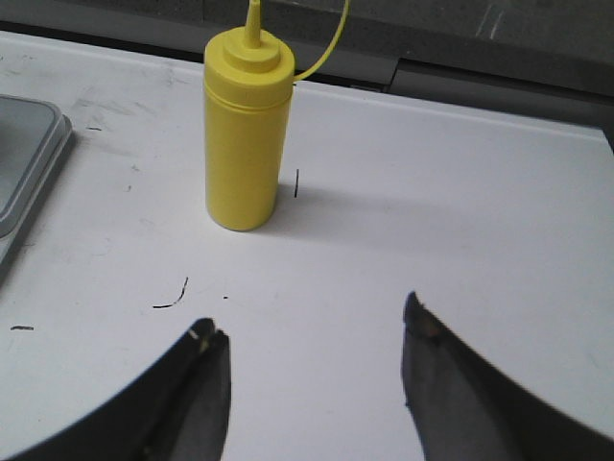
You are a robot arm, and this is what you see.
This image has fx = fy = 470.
<question>What's the z-distance of the spot at pixel (495,293) from the camera?</question>
<answer>~43.0 cm.</answer>
<question>What's the z-distance of the spot at pixel (196,143) from the camera?</question>
<answer>~48.5 cm.</answer>
<question>What's the z-distance of the spot at pixel (537,156) from the camera?</question>
<answer>~55.9 cm.</answer>
